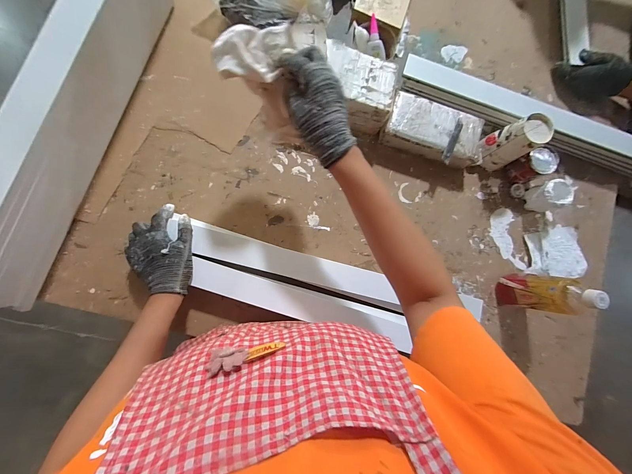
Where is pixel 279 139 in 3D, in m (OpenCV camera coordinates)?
(-0.053, -0.141, 0.390)

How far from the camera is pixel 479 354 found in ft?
0.87

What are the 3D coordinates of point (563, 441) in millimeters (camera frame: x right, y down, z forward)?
(168, 139, 184)

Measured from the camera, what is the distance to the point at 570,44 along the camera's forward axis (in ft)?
2.11

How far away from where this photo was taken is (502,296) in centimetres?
59.9

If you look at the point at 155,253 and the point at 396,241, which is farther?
the point at 155,253

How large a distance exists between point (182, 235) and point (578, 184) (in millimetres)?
896

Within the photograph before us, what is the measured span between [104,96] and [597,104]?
1.10m

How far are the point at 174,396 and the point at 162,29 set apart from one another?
670mm

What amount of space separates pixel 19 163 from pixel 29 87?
10.3cm

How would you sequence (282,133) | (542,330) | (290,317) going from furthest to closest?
(542,330), (290,317), (282,133)

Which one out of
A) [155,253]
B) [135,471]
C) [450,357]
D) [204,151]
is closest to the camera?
[135,471]

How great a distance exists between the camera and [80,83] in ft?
1.31

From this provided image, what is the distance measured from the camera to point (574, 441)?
0.19m

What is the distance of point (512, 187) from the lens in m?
0.64

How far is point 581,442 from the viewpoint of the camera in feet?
0.61

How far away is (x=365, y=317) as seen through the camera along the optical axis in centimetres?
50.0

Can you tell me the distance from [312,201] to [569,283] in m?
0.50

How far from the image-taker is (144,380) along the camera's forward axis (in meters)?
0.23

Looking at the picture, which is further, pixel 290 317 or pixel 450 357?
pixel 290 317

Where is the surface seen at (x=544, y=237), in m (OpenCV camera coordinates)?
(0.537, 0.000, 0.635)

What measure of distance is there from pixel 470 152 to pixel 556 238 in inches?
11.95

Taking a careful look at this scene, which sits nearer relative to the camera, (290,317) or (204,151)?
(290,317)
